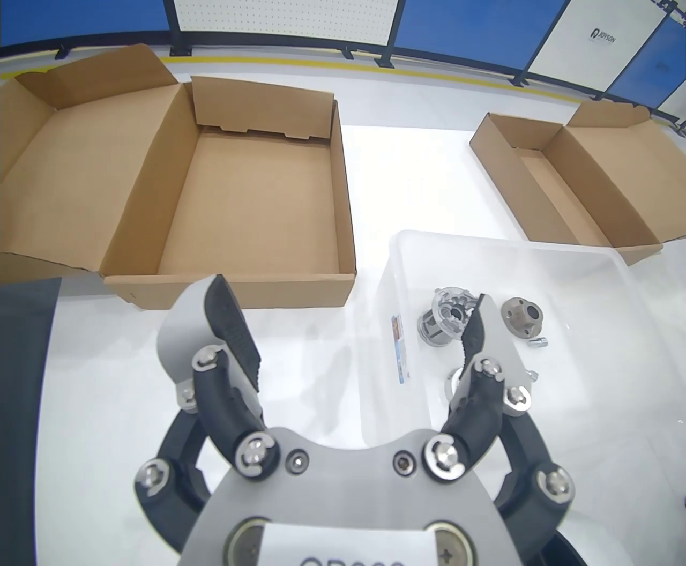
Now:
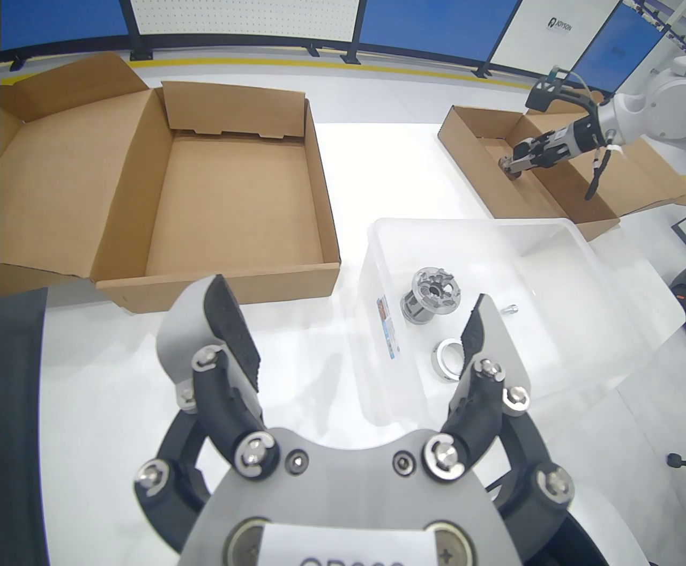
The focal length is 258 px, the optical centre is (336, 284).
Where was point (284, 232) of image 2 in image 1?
[302, 236]
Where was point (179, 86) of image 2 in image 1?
[208, 82]
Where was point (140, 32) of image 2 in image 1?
[181, 28]
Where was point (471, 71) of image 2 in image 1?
[507, 79]
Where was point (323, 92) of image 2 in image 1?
[355, 95]
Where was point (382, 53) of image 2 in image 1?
[418, 58]
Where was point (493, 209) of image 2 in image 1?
[527, 229]
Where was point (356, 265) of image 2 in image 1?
[374, 277]
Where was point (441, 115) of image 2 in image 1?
[474, 123]
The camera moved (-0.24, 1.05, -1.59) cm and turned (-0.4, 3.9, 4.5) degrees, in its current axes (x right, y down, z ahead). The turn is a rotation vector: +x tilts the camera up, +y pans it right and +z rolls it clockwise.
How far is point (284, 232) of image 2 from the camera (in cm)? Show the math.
Match in image 1: (302, 236)
Lens distortion: small
Without the rotation = (302, 236) rotated by (0.4, -3.9, -4.5) degrees = (280, 237)
Parallax in y = 237 − 232 = 5 px, too small to triangulate
Estimated depth ≈ 35.1 cm
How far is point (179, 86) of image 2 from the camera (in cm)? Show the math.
Match in image 1: (208, 82)
Lens distortion: too large to triangulate
Estimated depth ≈ 33.9 cm
